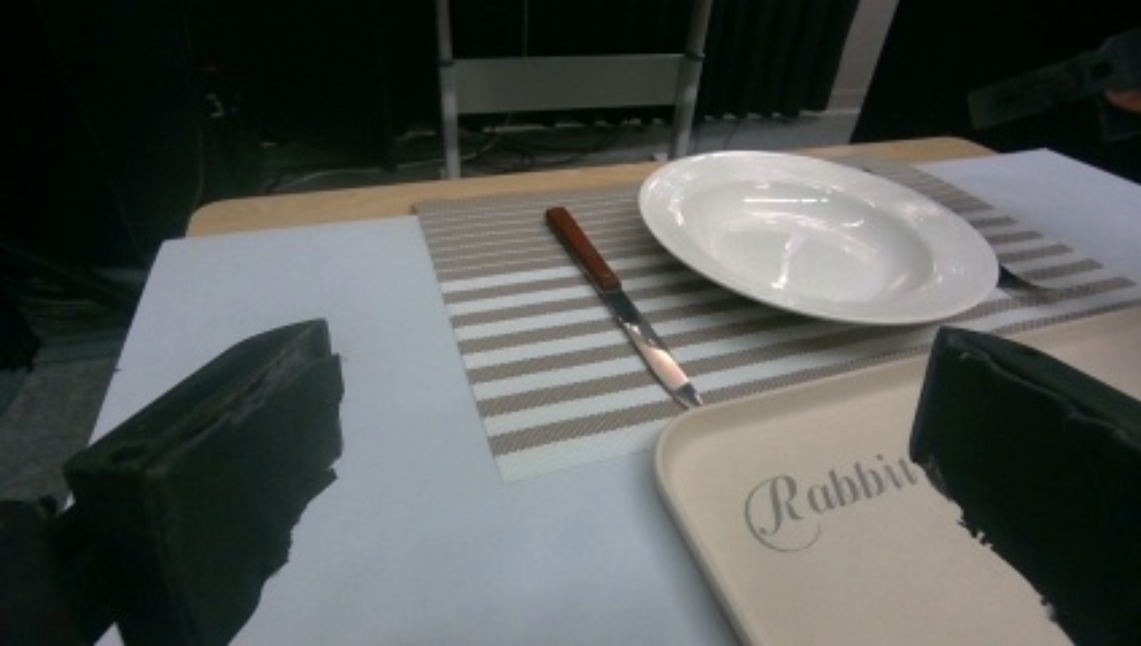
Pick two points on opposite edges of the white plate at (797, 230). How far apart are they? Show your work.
Real size ≈ 20.6 cm
Edges: (641, 187), (990, 287)
Size in the image = √((990 − 641)² + (287 − 187)²) = 363 px
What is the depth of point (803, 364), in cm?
30.7
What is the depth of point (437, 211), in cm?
41.9
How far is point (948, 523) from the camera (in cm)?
23.1
